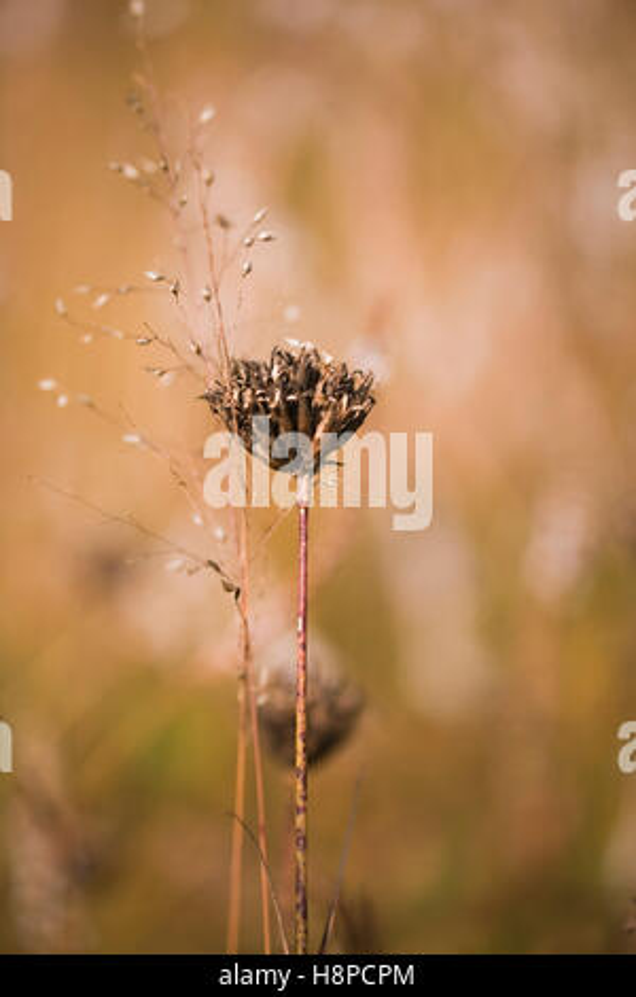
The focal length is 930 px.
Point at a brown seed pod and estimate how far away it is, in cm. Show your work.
Location: (293, 401)
Edge pixels: (204, 397), (374, 401)
Size in pixels = √((374 - 204)² + (401 - 397)²) = 170 px
Physical size ≈ 3.1 cm
Depth = focal length × physical size / size in pixels = 930 × 3.1 / 170 = 17.0 cm
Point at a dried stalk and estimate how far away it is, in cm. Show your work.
Location: (299, 739)
Edge pixels: (299, 951), (304, 480)
Size in pixels = √((304 - 299)² + (951 - 480)²) = 471 px
Physical size ≈ 8.1 cm
Depth = focal length × physical size / size in pixels = 930 × 8.1 / 471 = 16.0 cm
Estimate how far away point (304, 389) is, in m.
0.171
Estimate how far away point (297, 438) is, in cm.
16.9
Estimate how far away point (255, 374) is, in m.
0.174
